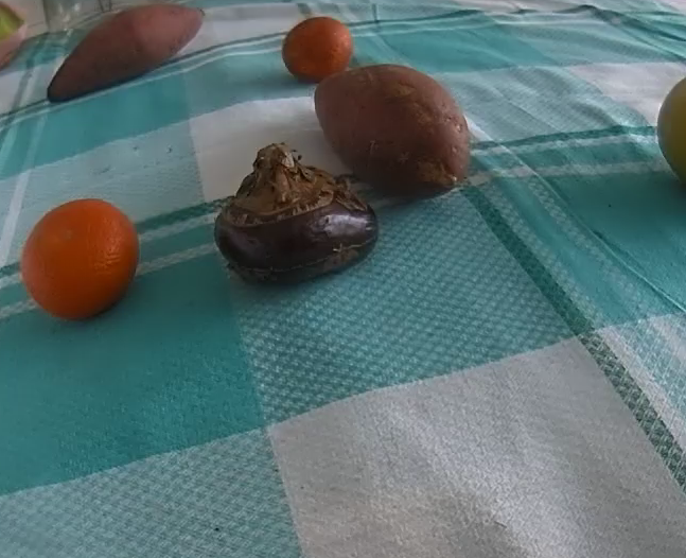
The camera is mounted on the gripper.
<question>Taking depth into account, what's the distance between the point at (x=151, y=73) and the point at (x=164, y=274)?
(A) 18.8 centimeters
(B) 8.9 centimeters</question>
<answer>A</answer>
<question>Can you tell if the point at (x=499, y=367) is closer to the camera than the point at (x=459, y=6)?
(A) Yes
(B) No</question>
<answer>A</answer>
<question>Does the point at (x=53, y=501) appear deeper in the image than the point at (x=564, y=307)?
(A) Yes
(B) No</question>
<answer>B</answer>
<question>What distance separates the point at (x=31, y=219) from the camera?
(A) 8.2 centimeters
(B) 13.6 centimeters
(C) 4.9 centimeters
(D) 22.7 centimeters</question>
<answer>D</answer>
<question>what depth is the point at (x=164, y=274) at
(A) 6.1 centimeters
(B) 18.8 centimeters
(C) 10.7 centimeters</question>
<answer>B</answer>
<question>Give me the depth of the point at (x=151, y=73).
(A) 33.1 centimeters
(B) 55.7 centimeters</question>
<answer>A</answer>
